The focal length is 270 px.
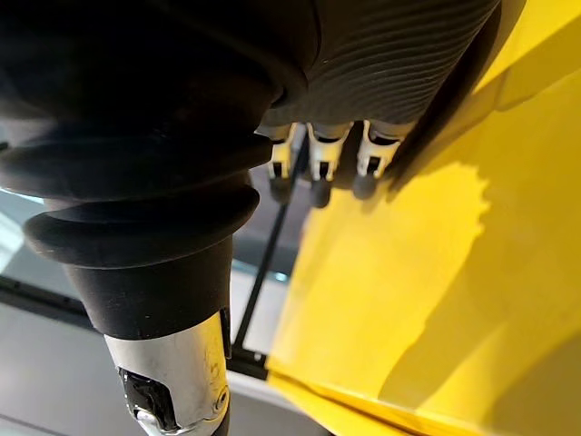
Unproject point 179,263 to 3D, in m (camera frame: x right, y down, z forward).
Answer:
(-0.025, 0.008, 0.065)

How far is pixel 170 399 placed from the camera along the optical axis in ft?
0.259

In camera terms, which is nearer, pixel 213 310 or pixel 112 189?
pixel 112 189

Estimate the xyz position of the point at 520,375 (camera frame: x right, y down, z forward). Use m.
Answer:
(0.064, 0.039, 0.073)

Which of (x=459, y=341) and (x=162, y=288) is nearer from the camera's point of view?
(x=162, y=288)

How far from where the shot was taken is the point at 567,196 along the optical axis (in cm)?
6.7

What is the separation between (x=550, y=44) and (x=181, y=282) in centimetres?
12.3

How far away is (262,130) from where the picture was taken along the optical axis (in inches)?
4.51

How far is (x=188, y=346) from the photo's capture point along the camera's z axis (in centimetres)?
7.8

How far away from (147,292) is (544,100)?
0.411 ft

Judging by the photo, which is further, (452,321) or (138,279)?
(452,321)

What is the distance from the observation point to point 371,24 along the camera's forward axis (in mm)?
61

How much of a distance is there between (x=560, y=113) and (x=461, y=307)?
0.064 meters

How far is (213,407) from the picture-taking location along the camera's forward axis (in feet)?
0.285

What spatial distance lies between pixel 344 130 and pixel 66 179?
0.110 metres

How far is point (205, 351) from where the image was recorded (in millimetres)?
81

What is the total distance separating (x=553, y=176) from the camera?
0.073 m

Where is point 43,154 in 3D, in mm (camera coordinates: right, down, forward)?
(-41, -13, 47)

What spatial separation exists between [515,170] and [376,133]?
0.172 ft

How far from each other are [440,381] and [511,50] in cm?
12.1

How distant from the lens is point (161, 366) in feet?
0.254
